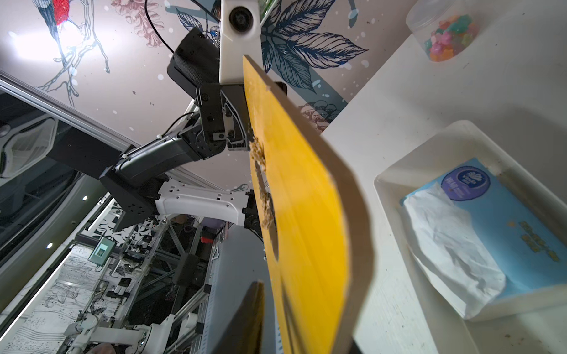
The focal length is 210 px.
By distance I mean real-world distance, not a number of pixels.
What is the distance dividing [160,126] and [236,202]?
44.5 cm

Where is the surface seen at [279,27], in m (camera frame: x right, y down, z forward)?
(-0.011, -0.396, 0.587)

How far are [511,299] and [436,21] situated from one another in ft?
1.363

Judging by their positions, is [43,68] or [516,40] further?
[43,68]

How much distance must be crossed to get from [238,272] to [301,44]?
69.6 centimetres

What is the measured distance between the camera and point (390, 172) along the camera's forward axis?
0.303 meters

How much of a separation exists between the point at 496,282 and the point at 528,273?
22mm

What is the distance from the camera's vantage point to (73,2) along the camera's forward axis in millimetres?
516

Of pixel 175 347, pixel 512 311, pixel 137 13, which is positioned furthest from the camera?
pixel 175 347

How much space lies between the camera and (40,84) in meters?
0.606

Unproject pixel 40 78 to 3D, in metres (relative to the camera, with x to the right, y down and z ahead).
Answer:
(-0.697, -0.263, 0.598)

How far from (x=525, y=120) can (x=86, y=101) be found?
1010 mm

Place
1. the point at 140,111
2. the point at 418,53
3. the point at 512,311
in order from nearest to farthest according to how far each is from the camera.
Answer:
the point at 512,311, the point at 418,53, the point at 140,111

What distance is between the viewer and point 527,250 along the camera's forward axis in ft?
0.585

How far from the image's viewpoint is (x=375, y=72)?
0.656m

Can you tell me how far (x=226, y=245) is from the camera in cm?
89.4

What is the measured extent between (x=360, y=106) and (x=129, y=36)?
2.172 feet

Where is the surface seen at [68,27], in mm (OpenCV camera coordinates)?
(-563, -365, 542)

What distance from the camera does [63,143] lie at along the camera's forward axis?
76.6 centimetres

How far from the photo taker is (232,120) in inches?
8.25

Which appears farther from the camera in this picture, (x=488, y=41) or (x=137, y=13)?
(x=137, y=13)

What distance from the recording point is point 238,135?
212 millimetres

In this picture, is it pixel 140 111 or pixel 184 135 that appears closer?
pixel 184 135
